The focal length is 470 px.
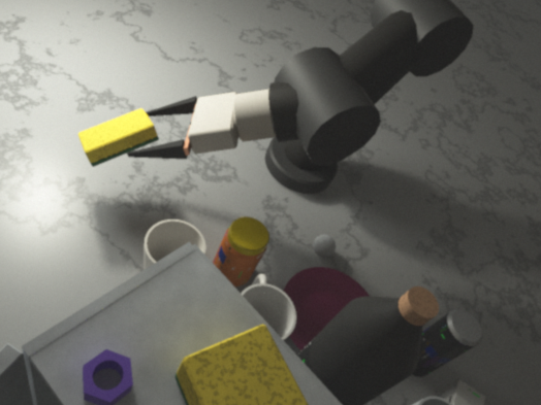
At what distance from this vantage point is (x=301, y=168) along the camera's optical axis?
2.862 feet

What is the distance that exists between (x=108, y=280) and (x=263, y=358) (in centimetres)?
38.2

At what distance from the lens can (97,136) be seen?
666mm

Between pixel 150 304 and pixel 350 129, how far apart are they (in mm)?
352

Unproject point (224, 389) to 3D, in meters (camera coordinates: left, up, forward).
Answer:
(0.032, -0.130, 0.329)

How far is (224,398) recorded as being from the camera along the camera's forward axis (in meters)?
0.325

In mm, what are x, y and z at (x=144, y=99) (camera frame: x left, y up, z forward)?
(246, 201, 906)

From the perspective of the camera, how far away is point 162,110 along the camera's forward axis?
0.715m

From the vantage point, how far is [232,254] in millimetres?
652

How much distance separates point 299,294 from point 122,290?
39.6cm

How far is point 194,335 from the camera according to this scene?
0.384m

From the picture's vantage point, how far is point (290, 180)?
86.2cm

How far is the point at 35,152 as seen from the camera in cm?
75.3
